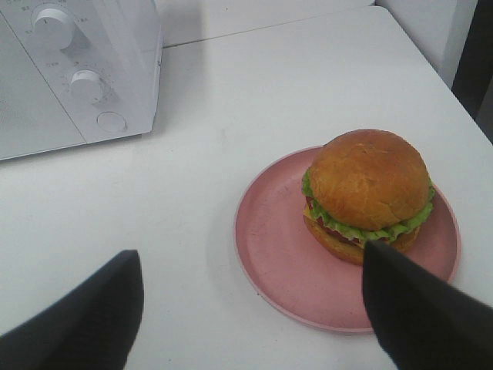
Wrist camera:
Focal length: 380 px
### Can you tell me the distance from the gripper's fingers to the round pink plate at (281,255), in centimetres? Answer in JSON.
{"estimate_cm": 27.4}

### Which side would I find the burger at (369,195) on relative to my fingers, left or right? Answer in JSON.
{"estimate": "right"}

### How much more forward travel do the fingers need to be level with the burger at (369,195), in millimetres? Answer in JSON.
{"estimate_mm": 185}

